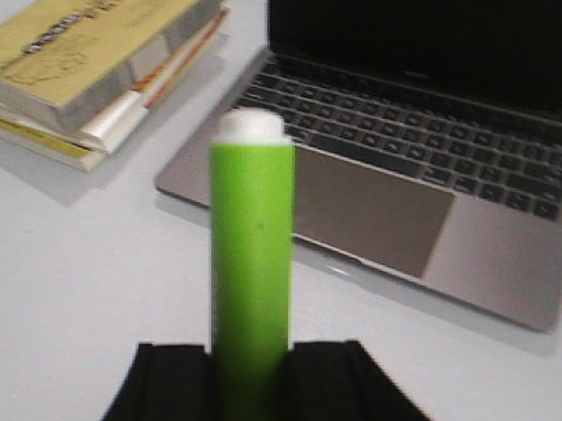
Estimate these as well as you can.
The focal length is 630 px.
Input: is the camera less than 28cm away from the spot at pixel [5, 17]
(Y/N)
Output: N.
Input: How far off is the spot at pixel [323, 190] from the spot at pixel [48, 41]?
Output: The spot at pixel [323, 190] lies at a distance from the spot at pixel [48, 41] of about 27.3cm.
Input: What depth would a depth sensor at the camera report for the spot at pixel [396, 224]?
Output: The camera is separated from the spot at pixel [396, 224] by 47.0cm.
